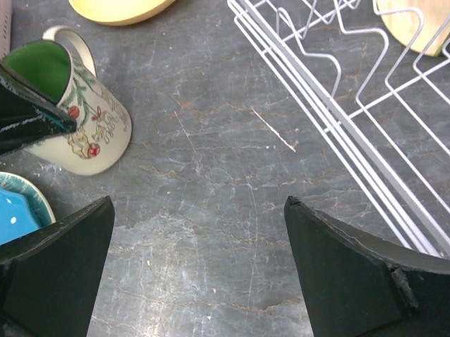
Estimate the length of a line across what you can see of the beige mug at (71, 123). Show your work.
Actual size ≈ 14.5 cm
Edge pixels: (25, 46), (100, 171)
Apparent size = √((100 − 25)² + (171 − 46)²) = 146 px
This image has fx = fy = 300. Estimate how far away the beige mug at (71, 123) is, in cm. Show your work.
Depth = focal length × actual size ÷ apparent size = 300 × 14.5 ÷ 146 = 29.8 cm
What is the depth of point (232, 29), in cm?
37.2
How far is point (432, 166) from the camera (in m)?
0.272
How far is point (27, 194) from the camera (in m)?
0.344
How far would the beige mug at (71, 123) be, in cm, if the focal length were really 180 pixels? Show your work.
Depth = focal length × actual size ÷ apparent size = 180 × 14.5 ÷ 146 = 17.9 cm
